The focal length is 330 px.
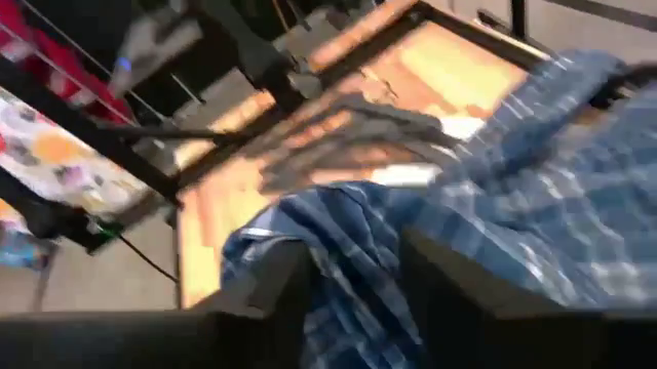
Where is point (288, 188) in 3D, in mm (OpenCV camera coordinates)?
(-67, 7, 612)

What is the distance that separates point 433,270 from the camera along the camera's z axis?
7.8cm

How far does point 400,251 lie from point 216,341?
0.076 metres

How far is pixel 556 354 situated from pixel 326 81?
2.578ft

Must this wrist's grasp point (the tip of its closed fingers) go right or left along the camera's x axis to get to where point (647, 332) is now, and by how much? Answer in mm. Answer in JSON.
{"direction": "right", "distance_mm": 23}

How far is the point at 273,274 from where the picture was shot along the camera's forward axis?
70 mm

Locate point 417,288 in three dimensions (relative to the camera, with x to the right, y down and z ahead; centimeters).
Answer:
(2.5, 2.8, 8.9)

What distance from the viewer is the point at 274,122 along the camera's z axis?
2.548 ft

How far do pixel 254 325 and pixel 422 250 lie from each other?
0.053m

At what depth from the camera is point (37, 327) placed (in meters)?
0.034

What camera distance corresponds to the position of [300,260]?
77 mm

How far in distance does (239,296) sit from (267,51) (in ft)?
2.208

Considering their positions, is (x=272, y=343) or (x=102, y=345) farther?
(x=272, y=343)

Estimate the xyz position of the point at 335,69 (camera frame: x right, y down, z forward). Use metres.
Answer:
(0.024, -0.273, 0.787)

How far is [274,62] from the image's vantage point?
0.662m

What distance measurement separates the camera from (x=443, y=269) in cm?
7.4

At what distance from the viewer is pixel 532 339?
0.048 meters

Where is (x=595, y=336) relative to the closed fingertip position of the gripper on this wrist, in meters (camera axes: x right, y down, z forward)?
(0.021, -0.001, -0.071)

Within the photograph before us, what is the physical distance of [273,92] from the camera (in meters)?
0.714

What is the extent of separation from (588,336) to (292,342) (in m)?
0.053

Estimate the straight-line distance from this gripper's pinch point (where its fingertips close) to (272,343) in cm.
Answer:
5.8

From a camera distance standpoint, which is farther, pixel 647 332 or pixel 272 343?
pixel 272 343

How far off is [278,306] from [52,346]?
32mm
